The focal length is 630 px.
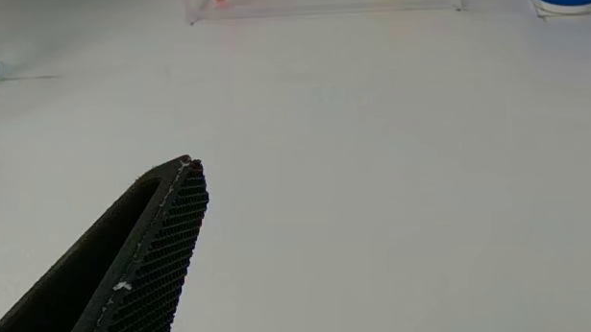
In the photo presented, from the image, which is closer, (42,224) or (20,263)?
(20,263)

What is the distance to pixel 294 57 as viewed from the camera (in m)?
0.489

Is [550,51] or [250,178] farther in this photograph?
[550,51]

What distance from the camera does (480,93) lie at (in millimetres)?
415

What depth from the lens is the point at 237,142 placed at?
0.403 meters

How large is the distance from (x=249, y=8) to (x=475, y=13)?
7.68 inches

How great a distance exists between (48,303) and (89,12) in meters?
0.561

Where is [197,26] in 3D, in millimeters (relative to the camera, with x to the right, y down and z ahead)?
(-80, -118, 558)

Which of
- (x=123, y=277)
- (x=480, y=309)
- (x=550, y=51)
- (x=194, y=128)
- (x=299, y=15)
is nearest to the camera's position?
(x=123, y=277)

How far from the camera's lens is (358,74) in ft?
1.492

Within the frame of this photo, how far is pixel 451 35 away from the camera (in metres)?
0.490

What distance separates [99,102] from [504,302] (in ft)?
1.054

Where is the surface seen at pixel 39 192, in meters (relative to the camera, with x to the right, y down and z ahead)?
(-0.145, 0.016, 0.387)

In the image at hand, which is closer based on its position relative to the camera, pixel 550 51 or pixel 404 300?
pixel 404 300

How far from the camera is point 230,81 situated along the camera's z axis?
469mm

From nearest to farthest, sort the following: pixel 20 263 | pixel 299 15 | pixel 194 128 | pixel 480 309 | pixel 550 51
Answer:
pixel 480 309 → pixel 20 263 → pixel 194 128 → pixel 550 51 → pixel 299 15

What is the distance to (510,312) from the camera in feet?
0.861

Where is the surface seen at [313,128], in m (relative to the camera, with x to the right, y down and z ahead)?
(0.013, -0.024, 0.405)

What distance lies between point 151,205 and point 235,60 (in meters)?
0.396

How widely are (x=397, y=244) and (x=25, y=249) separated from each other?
192 mm

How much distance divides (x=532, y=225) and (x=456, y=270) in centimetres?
5.1

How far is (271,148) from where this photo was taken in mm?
392

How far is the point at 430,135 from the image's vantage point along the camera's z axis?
1.253ft
